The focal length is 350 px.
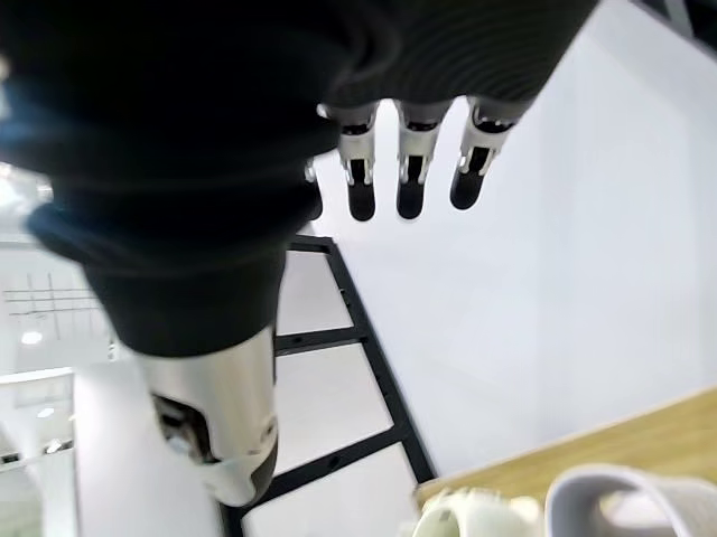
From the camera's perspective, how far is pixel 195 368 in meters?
0.064

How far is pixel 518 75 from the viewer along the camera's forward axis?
0.223 ft

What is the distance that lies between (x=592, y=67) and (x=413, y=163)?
1.272 ft

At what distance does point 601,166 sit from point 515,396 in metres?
0.279

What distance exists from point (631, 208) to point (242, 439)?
42.7cm

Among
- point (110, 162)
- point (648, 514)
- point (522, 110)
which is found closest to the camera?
point (110, 162)

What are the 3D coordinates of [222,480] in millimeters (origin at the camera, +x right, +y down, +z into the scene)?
(-31, 50, 91)

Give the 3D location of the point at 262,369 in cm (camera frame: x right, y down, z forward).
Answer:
(-1.7, 1.8, 7.4)

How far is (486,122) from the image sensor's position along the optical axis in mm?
110

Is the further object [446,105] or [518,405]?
[518,405]

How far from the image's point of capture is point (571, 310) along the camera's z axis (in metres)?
0.392

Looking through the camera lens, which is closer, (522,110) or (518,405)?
(522,110)

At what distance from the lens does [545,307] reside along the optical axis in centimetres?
41.6

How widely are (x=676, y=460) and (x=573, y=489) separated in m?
0.110

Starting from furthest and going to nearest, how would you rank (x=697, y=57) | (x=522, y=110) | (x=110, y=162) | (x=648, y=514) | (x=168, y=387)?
1. (x=697, y=57)
2. (x=648, y=514)
3. (x=522, y=110)
4. (x=168, y=387)
5. (x=110, y=162)

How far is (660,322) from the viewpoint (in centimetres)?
32.7

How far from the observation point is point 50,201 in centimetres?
5.1

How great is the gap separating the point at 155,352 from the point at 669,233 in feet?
1.421

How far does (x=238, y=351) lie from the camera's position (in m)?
0.065

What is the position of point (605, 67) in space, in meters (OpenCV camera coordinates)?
(0.280, -0.233, 0.372)

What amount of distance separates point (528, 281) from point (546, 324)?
5.6cm

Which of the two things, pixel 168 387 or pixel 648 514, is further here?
pixel 648 514

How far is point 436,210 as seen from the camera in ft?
1.814
